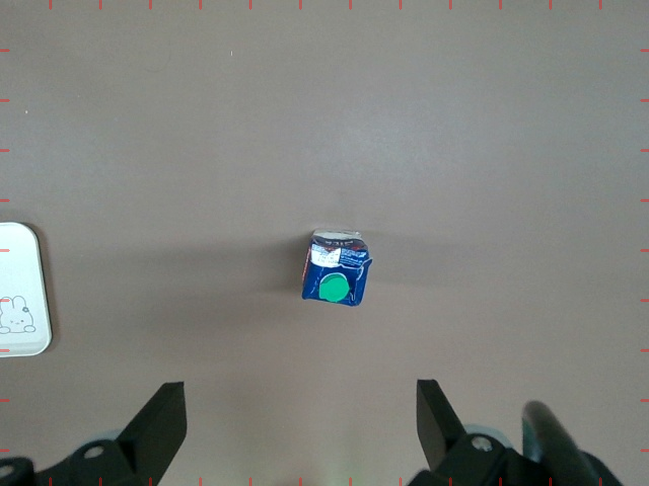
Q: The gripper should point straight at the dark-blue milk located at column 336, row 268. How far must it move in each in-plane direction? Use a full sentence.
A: In its own frame, the gripper should go toward the dark-blue milk located at column 336, row 268 by 2.3 cm right and 0.2 cm up.
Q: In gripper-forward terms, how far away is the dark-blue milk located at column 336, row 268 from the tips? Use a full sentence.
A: Depth-wise, along the approach, the dark-blue milk located at column 336, row 268 lies in front of the fingers by 27.2 cm.
